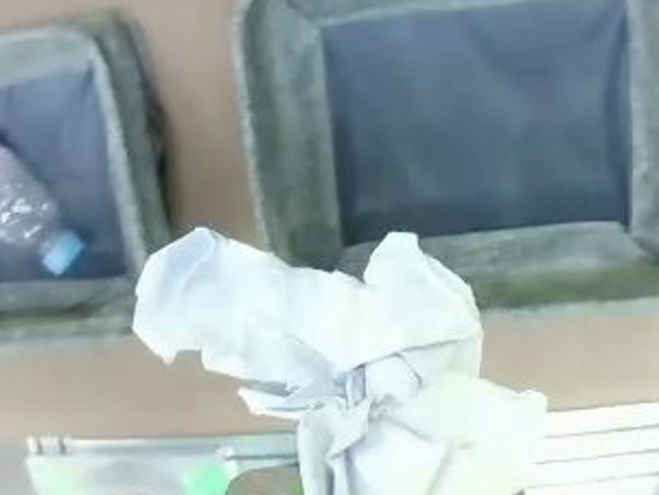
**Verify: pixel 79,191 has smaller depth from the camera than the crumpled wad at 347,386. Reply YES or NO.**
NO

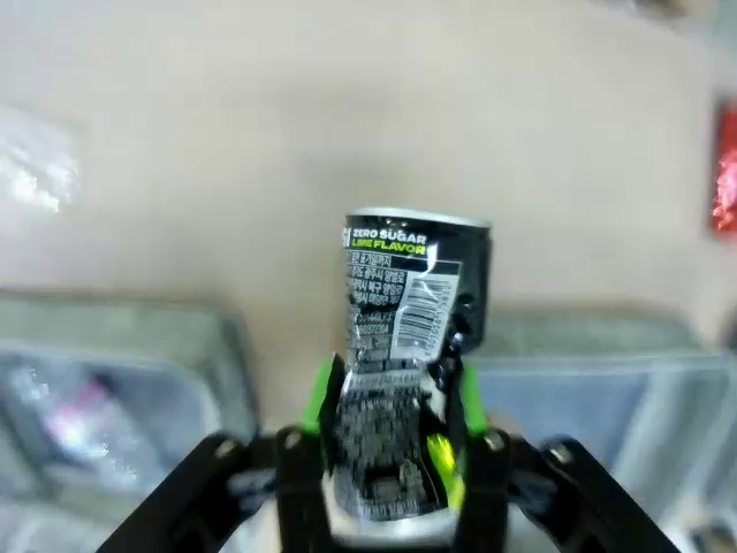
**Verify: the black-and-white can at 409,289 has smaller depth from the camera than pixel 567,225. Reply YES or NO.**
YES

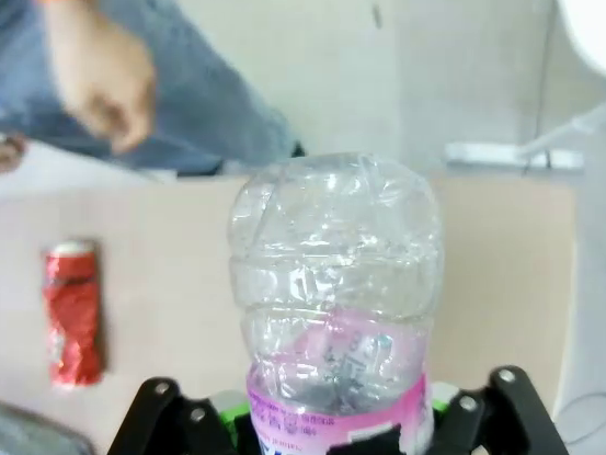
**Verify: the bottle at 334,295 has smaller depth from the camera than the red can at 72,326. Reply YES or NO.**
YES

